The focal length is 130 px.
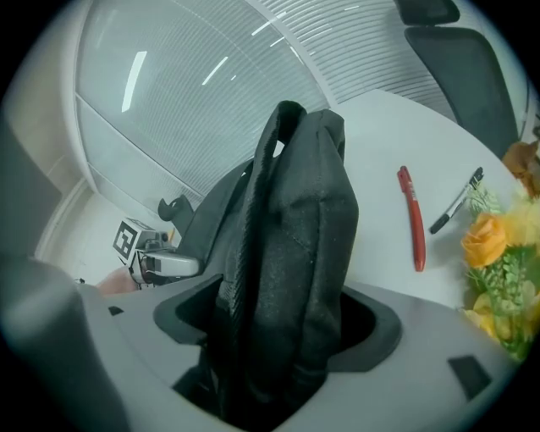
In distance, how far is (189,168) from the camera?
0.77 m

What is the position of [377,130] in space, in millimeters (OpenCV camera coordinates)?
(244, -193, 206)

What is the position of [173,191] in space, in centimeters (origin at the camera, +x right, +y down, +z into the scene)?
(-87.9, -21.7, 98.8)

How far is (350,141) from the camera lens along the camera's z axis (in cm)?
24.6

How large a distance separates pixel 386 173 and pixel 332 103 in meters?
0.45

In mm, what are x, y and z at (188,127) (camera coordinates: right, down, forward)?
(-436, -470, 530)

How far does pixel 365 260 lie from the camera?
0.13 m

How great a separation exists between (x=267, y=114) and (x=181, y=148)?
1.834 feet

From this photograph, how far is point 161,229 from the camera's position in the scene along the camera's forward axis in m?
1.85

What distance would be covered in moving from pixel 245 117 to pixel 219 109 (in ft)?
0.41

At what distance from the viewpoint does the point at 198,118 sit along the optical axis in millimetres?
493

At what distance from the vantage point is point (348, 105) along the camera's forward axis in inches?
13.31

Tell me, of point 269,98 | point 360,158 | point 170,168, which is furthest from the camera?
point 170,168

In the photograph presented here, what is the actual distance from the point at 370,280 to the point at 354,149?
25.4 cm

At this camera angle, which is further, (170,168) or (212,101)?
(170,168)

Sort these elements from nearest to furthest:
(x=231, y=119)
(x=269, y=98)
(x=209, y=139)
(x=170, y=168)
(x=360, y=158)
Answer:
(x=360, y=158) → (x=269, y=98) → (x=231, y=119) → (x=209, y=139) → (x=170, y=168)

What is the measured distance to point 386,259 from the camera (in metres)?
0.11

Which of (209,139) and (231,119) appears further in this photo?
(209,139)

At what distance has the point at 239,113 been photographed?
0.47 m

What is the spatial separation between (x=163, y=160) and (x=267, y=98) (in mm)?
810

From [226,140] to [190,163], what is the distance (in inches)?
13.00

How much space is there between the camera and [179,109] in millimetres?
446

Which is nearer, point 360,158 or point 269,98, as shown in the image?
point 360,158
